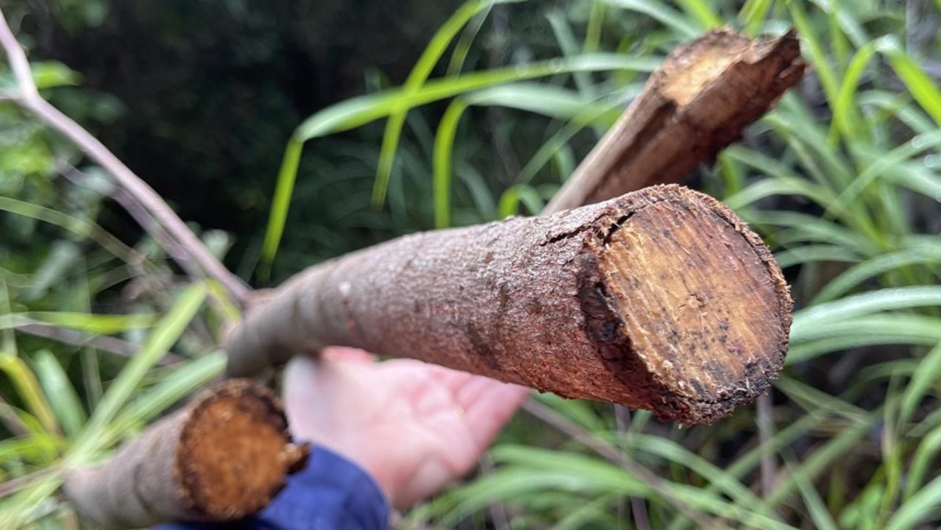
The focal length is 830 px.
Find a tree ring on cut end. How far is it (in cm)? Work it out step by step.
Position in the image: (694, 307)
Edge pixels: (661, 199), (724, 414)
Apparent size = sqrt((724 - 661)**2 + (414 - 199)**2) = 224 px
True size ~ 4.8 cm
Distance from the camera = focal length * true size / apparent size = 830 * 4.8 / 224 = 17.8 cm
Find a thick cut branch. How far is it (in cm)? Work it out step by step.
Position in the image: (555, 306)
Edge pixels: (232, 333), (789, 302)
Apparent size = sqrt((789 - 232)**2 + (333 - 302)**2) = 558 px
True size ~ 12.3 cm
Distance from the camera = focal length * true size / apparent size = 830 * 12.3 / 558 = 18.3 cm
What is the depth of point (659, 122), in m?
0.26
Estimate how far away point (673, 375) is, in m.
0.17
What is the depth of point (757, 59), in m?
0.24
